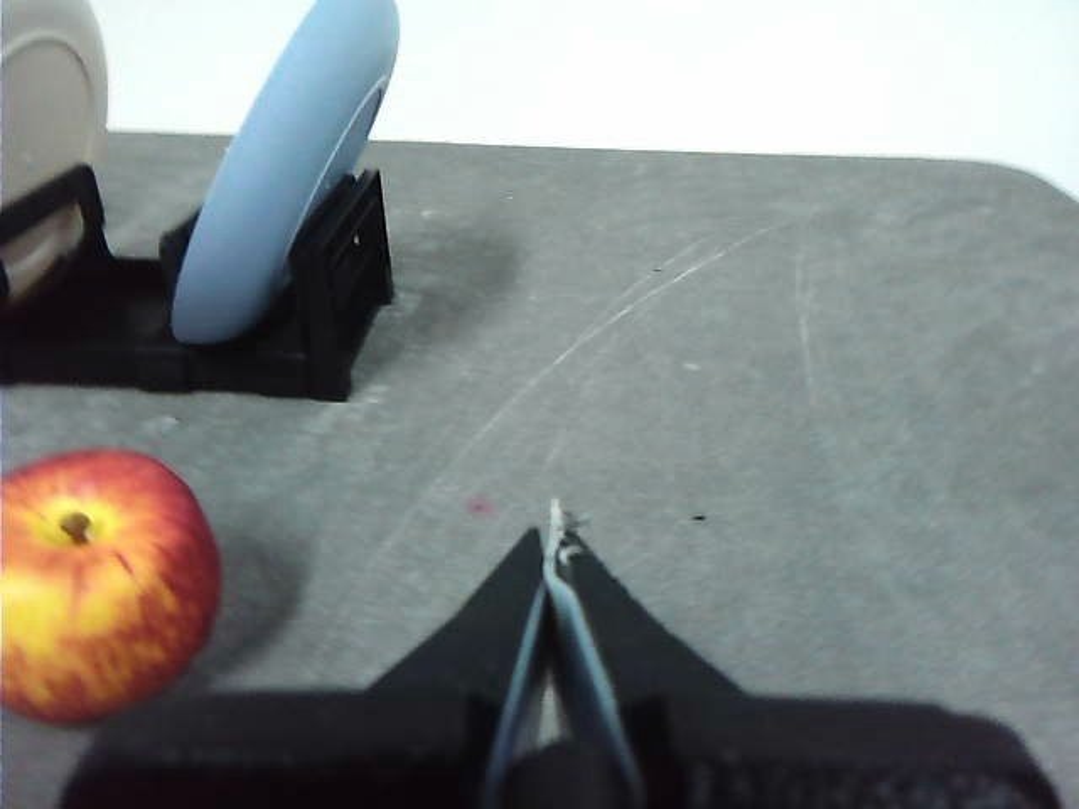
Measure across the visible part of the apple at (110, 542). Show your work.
Real size ≈ 7.5 cm
Edge pixels: (110, 449), (110, 712)
Apparent size = 712 - 449 = 263 px
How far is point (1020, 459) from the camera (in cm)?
34.2
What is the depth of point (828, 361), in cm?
40.9
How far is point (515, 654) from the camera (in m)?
0.088
